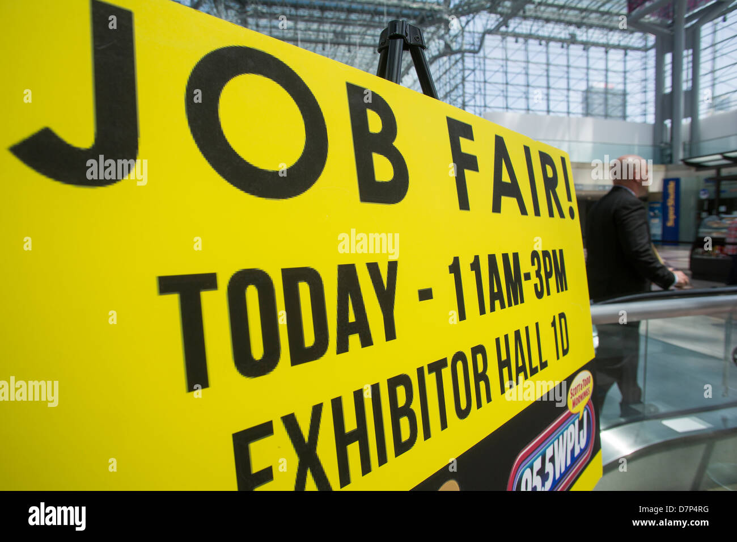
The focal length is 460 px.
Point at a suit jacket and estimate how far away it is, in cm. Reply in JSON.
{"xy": [621, 248], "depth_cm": 298.7}
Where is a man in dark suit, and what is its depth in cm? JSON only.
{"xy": [623, 274], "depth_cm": 302.6}
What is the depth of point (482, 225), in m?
1.422
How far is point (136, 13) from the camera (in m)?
0.960
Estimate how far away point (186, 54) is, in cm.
99.5
